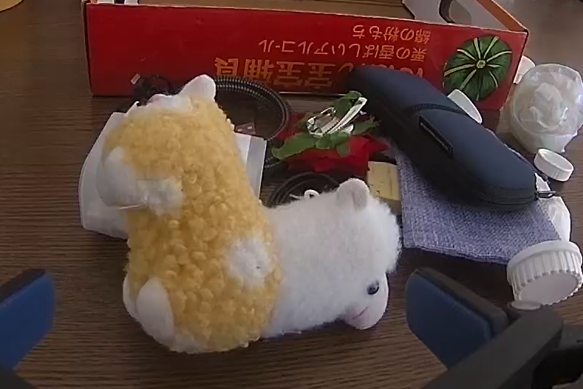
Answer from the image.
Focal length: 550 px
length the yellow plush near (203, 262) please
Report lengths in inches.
I'd put the yellow plush near (203, 262) at 4.0 in.
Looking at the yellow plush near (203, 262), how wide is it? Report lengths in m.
0.052 m or so.
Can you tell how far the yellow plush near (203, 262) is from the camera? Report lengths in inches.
The camera is 7.7 in from the yellow plush near (203, 262).
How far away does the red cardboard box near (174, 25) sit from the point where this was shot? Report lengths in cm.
Close to 35.8 cm.
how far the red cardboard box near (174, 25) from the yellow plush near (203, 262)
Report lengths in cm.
20.4 cm or so.
